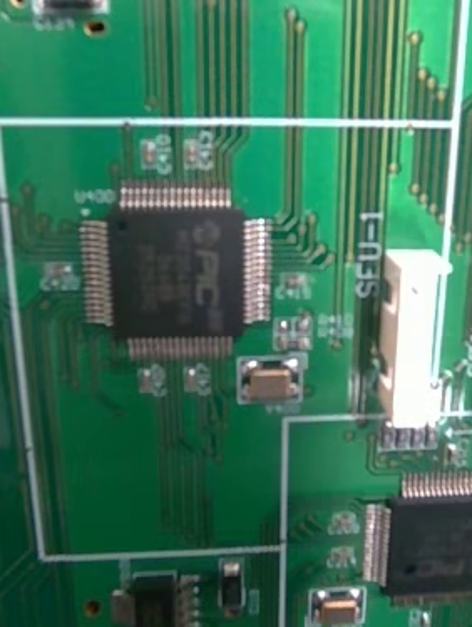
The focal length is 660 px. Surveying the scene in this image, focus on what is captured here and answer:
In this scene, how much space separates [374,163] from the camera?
48mm

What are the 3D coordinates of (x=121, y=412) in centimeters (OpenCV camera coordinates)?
(-0.9, 0.8, 5.4)

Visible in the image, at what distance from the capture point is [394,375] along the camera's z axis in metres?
0.050

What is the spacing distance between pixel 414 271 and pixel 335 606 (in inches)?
1.30

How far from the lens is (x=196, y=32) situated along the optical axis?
0.045 metres

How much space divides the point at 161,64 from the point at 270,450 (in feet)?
0.103

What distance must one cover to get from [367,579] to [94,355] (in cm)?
3.2

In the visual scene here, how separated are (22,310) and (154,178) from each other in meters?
0.014

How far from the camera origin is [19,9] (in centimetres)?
4.4

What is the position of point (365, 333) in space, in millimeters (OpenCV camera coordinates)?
(10, 2, 52)

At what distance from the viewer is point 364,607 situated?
0.061m

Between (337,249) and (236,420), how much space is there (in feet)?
0.053

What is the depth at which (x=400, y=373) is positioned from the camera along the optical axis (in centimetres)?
4.9

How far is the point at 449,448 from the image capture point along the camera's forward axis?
0.056m

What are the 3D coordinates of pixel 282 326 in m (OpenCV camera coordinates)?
(0.004, 0.001, 0.052)

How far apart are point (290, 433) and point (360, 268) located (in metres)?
0.015

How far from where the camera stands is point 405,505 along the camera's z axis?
5.7cm

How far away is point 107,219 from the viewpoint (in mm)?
49
